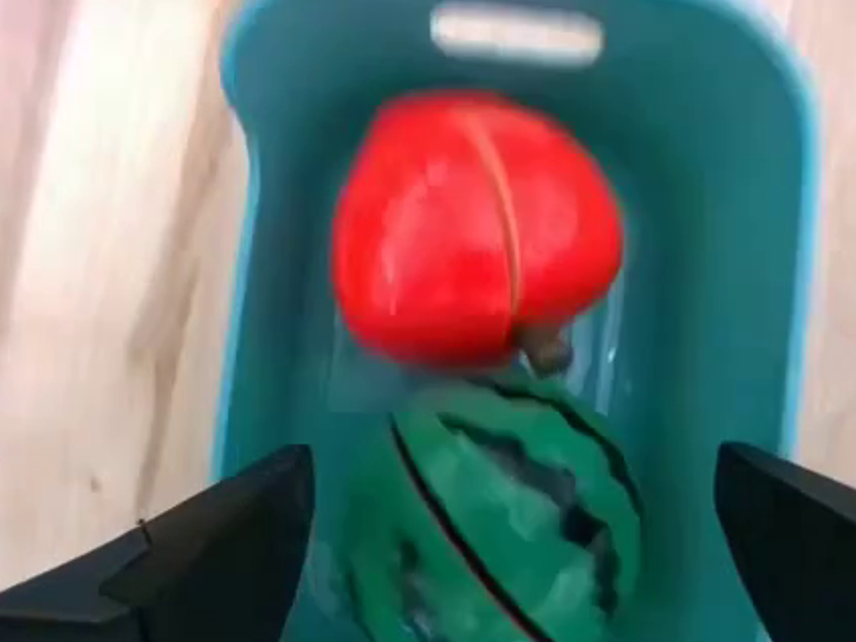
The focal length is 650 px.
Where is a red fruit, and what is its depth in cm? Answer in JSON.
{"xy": [477, 223], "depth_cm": 11.4}
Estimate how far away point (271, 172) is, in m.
0.13
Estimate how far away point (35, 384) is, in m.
0.17
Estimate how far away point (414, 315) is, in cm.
11.8
